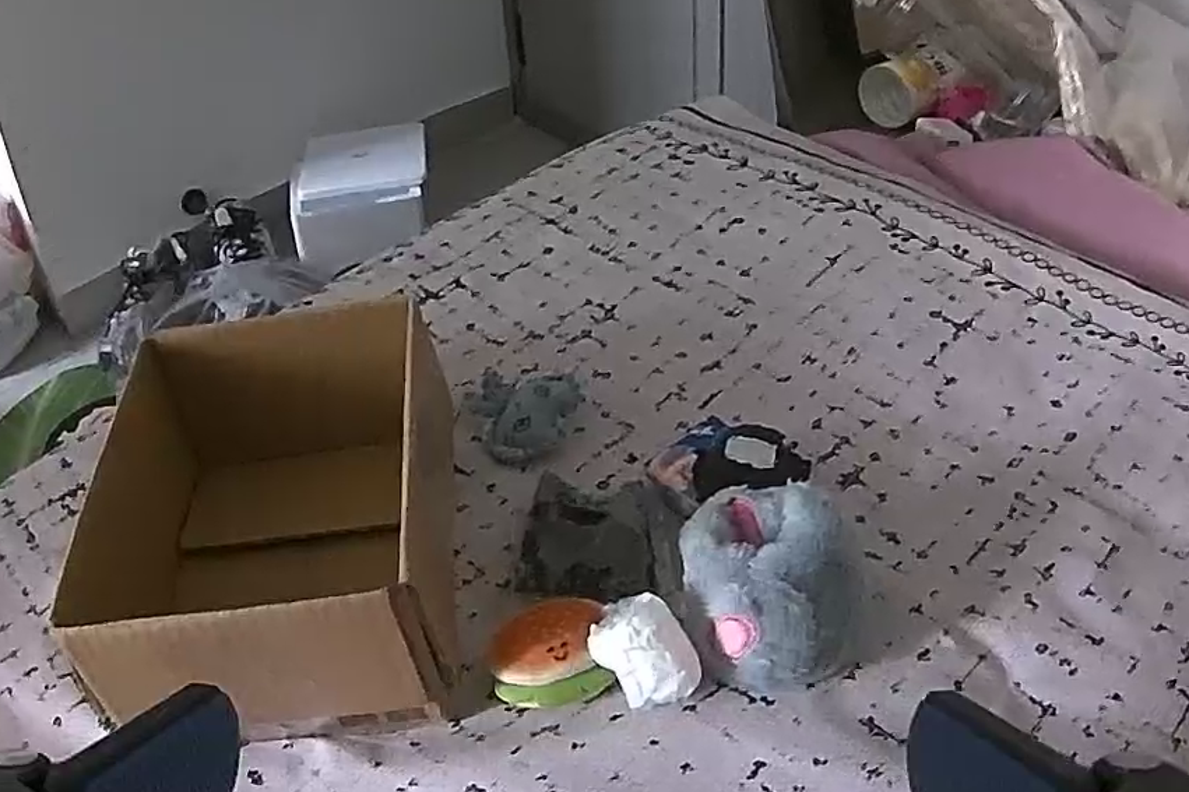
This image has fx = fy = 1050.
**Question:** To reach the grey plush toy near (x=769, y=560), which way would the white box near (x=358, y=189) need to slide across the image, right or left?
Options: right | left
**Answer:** right

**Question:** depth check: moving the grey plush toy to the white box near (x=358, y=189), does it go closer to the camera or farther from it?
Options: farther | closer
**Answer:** farther

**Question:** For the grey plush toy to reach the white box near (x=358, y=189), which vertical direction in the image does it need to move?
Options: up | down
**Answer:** up

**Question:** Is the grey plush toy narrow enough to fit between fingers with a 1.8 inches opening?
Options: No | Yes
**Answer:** No

